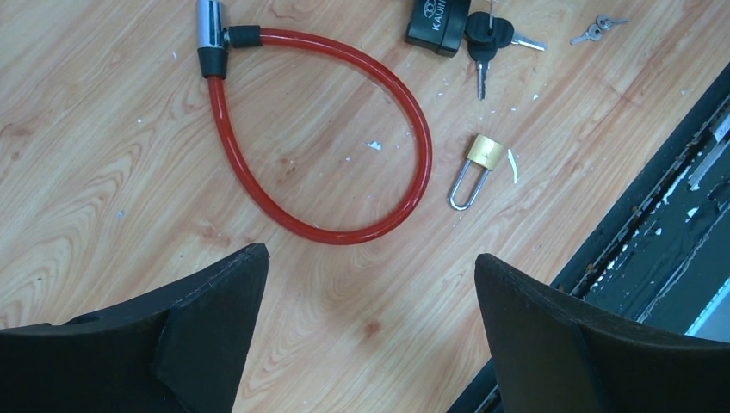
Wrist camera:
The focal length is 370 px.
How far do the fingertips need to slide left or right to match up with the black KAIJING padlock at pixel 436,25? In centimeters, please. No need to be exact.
Approximately 5 cm to the right.

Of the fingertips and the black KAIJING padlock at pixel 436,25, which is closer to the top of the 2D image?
The black KAIJING padlock at pixel 436,25 is nearer the top of the 2D image than the fingertips.

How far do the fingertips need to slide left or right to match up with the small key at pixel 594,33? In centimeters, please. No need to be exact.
Approximately 22 cm to the right.

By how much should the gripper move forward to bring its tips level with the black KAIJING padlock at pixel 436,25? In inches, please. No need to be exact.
That'd be 10 in.

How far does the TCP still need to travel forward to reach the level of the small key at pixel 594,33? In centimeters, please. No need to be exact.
About 29 cm.

